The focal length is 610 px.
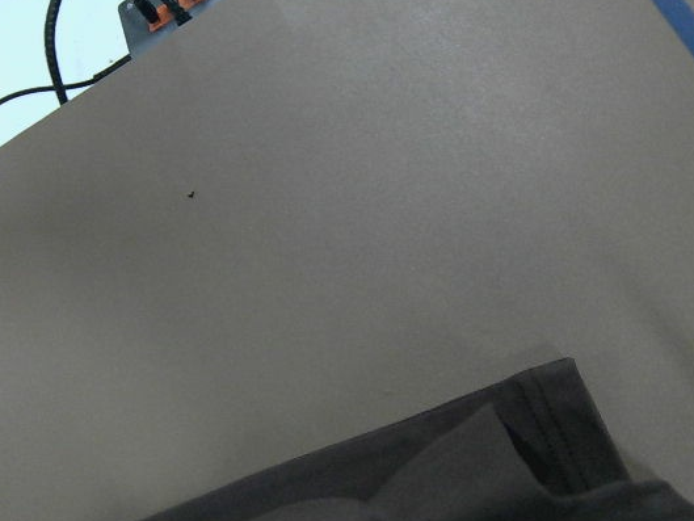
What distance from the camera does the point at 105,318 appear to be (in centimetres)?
28.2

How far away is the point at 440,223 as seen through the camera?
0.253 m

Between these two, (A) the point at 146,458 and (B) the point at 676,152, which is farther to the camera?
(A) the point at 146,458

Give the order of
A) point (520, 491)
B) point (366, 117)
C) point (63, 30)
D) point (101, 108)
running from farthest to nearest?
point (63, 30) → point (101, 108) → point (366, 117) → point (520, 491)

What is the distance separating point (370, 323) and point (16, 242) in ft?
0.598

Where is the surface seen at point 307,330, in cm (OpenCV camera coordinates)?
(-1.7, 3.0, 25.9)

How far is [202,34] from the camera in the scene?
0.292m

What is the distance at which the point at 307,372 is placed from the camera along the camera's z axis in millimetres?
257

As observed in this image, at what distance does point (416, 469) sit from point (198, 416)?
0.317ft

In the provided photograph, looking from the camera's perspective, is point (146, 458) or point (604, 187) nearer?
point (604, 187)

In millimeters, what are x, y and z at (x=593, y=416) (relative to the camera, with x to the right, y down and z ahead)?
(93, 59, 229)

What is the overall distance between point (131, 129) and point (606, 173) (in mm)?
216

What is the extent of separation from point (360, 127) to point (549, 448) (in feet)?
0.499

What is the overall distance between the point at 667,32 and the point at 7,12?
44.8cm

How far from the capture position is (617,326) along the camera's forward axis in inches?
9.13

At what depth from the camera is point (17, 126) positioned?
0.433m

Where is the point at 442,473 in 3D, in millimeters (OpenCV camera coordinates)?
(36, 80, 230)

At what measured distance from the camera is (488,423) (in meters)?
0.229

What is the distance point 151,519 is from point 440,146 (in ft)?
0.663

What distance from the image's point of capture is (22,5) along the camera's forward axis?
450mm

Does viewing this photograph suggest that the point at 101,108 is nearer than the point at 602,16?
No

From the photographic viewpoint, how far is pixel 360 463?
245 mm

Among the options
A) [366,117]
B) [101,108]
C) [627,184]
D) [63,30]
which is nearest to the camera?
[627,184]
